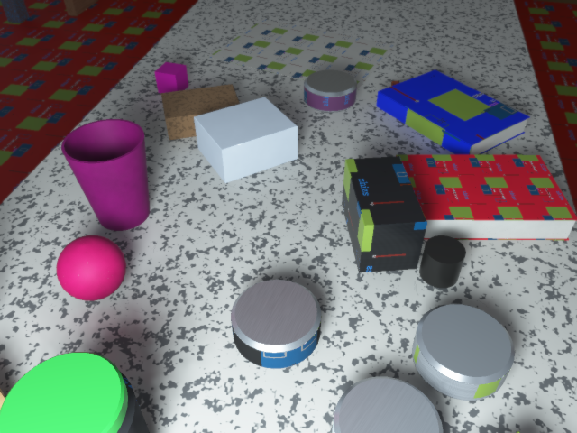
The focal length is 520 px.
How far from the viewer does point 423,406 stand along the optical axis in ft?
1.361

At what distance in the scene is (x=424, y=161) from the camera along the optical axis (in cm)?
66.9

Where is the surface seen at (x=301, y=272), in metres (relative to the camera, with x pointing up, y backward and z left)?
(-0.062, -0.570, -0.014)

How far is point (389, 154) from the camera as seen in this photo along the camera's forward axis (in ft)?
2.414

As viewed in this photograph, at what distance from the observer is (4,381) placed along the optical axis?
0.473 m

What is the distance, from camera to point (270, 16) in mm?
1126

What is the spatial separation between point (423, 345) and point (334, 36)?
2.474ft

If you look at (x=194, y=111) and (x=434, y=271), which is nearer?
(x=434, y=271)

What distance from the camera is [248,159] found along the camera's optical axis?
68.4 centimetres

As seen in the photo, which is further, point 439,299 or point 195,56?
point 195,56

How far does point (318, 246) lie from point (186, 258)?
0.151 meters

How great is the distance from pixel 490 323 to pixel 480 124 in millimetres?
365

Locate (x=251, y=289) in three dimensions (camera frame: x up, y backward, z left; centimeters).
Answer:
(-7.1, -50.7, 3.6)

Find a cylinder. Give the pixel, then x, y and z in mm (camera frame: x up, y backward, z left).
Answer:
(442, 261), at (-45, -530, -156)

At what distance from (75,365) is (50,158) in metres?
0.453

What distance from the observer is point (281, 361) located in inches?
18.43

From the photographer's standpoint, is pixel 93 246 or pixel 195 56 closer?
pixel 93 246

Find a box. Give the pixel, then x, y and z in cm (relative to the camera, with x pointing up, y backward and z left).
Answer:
(194, 105), at (16.3, -76.9, 13.9)

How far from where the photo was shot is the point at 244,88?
0.884m
